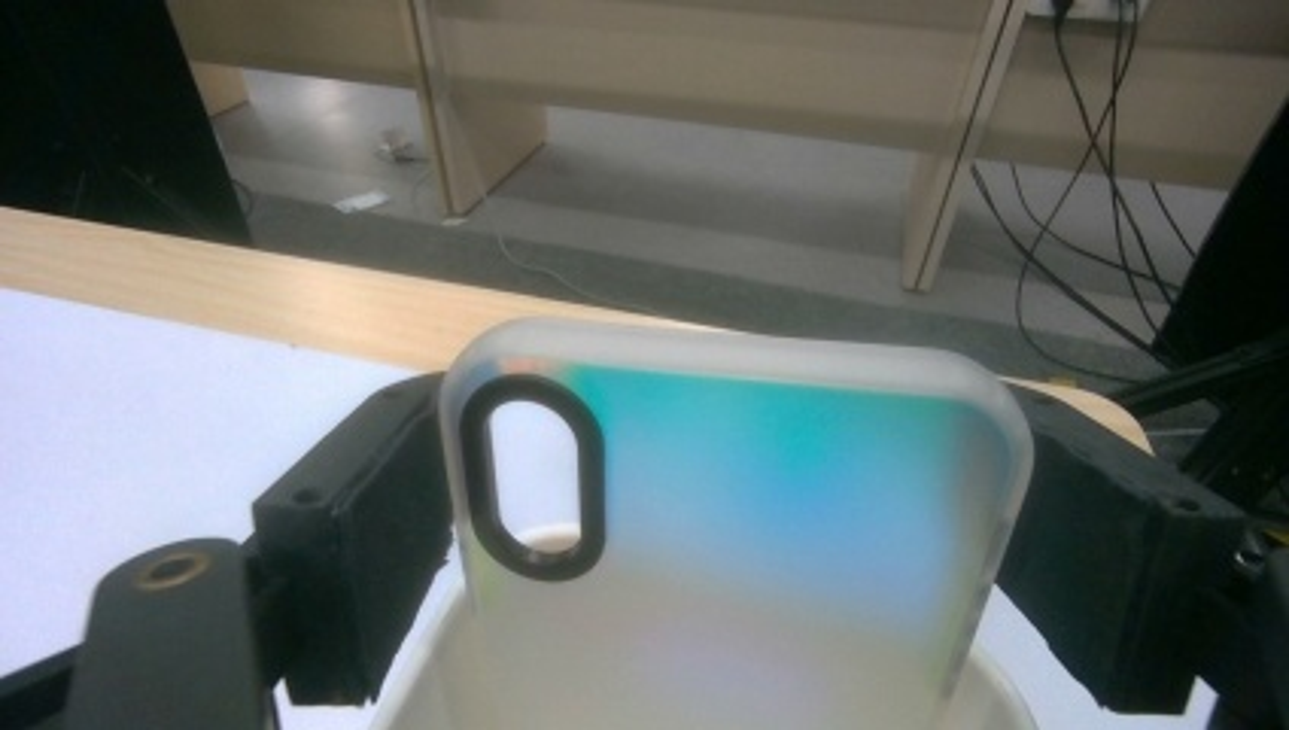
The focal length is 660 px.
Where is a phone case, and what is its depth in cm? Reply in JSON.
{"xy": [804, 469], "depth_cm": 7.6}
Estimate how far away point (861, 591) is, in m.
0.082
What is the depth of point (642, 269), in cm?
160.9
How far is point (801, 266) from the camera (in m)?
1.646
